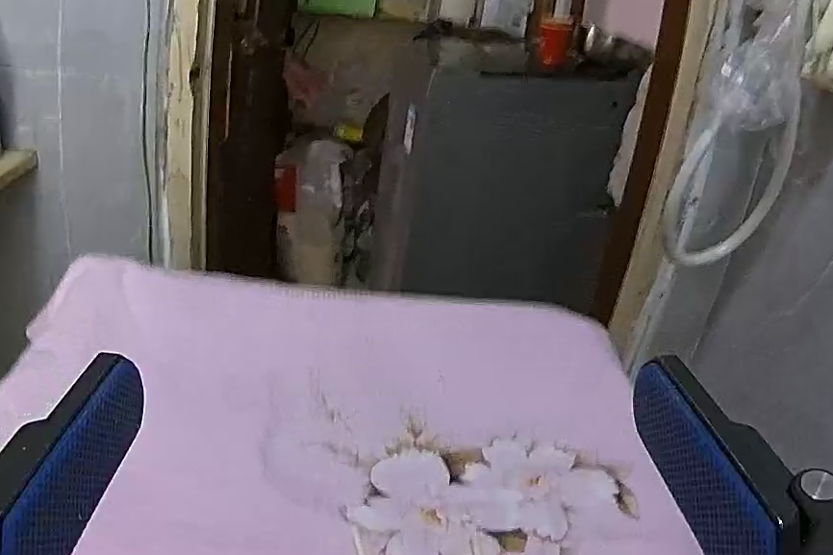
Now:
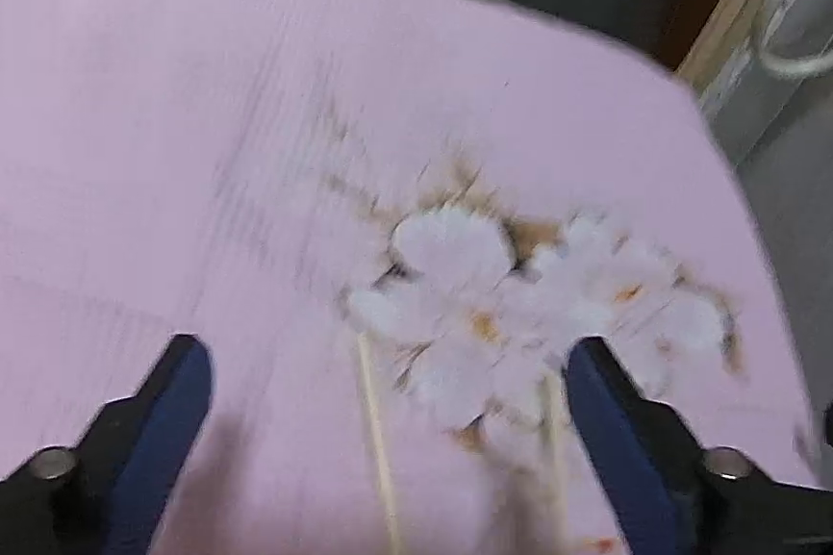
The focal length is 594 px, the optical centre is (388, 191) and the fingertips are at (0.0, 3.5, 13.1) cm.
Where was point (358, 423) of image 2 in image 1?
out of view
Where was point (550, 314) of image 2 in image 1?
[478, 502]
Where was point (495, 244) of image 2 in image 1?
[438, 468]
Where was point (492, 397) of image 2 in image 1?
[441, 553]
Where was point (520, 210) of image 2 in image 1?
[454, 445]
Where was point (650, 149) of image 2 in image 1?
[555, 378]
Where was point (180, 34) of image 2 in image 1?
[217, 366]
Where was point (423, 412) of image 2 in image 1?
out of view
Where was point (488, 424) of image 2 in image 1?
out of view
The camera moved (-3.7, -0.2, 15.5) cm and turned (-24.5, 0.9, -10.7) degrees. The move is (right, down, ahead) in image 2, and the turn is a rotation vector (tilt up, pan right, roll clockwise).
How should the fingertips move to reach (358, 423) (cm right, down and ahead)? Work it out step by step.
Same point in image 1: out of view, so can't triangulate
Depth ≈ 17.3 cm
Right of the camera ≈ -0.9 cm
Down from the camera ≈ 7.2 cm
From the fingertips = (right, down, depth) - fingertips = (-0.9, 7.2, 17.3) - (0.0, 3.5, 13.1) = (-0.9, 3.7, 4.2) cm
Between the fingers? no
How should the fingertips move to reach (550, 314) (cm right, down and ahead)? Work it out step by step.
Same point in image 1: (478, 502)
Lens distortion: significant, but it mostly cancels in the depth
Without the rotation = (478, 502) rotated by (24.5, -0.9, 10.7) degrees = (428, 233)
Shift in x = 428 - 550 = -122 px
Pixels from centre = 428 - 388 = 40 px
Depth = (focal length * move right - pixels from centre * move ahead) / shift = (594 * (-3.7) - 40 * 15.5) / (-122) = (-2197.8 - 620) / (-122) = -2817.8 / (-122) = 23.1 cm
Right of the camera ≈ 6.6 cm
Down from the camera ≈ 5.0 cm
From the fingertips = (right, down, depth) - fingertips = (6.6, 5.0, 23.1) - (0.0, 3.5, 13.1) = (6.6, 1.5, 10.0) cm
Between the fingers? no
